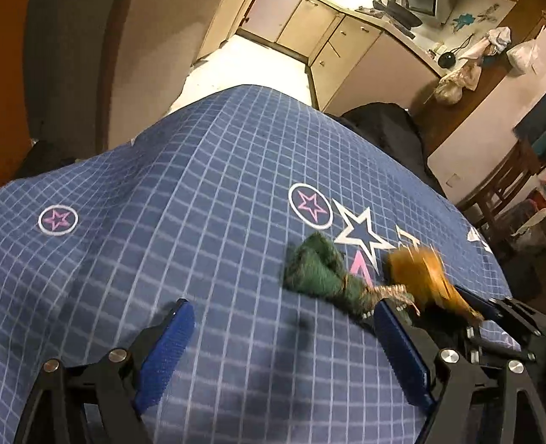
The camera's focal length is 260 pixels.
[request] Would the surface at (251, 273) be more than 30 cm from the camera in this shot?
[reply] No
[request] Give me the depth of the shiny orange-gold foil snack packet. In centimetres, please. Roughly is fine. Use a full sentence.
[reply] Along the camera's viewing axis, the shiny orange-gold foil snack packet is 17 cm out.
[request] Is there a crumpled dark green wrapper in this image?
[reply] Yes
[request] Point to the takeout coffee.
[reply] This image doesn't seem to have a takeout coffee in it.
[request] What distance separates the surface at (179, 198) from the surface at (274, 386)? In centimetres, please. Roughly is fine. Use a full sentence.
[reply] The direct distance between the surface at (179, 198) and the surface at (274, 386) works out to 12 cm.
